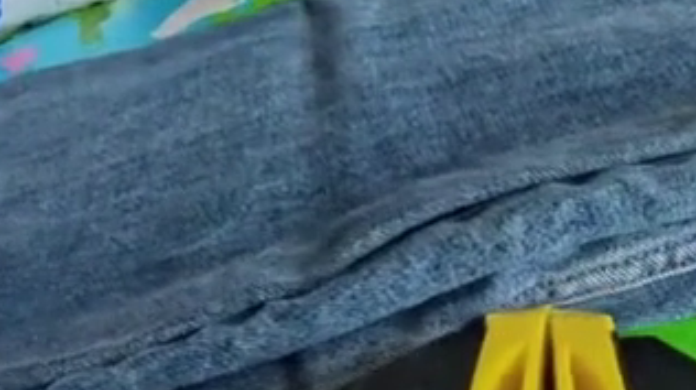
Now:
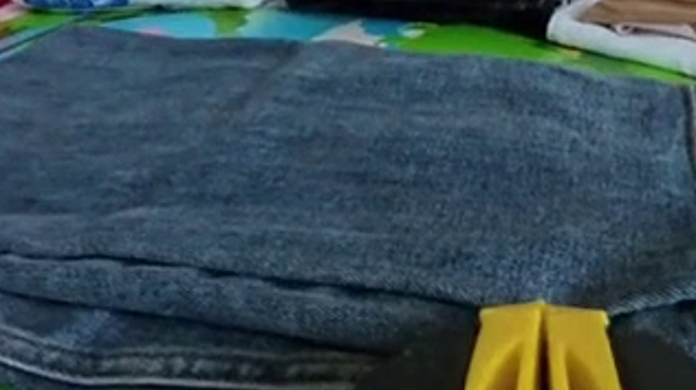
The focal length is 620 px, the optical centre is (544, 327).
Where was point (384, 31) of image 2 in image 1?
out of view
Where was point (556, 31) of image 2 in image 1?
out of view
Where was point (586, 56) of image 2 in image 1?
out of view
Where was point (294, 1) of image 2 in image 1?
out of view
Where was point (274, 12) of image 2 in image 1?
out of view
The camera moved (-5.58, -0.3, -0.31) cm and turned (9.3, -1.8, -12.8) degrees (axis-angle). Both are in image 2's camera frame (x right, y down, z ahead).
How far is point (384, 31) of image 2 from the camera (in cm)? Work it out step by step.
In image 1: out of view, so can't triangulate
Estimated depth ≈ 71.7 cm
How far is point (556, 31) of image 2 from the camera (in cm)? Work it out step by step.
In image 1: out of view, so can't triangulate
Estimated depth ≈ 74.2 cm
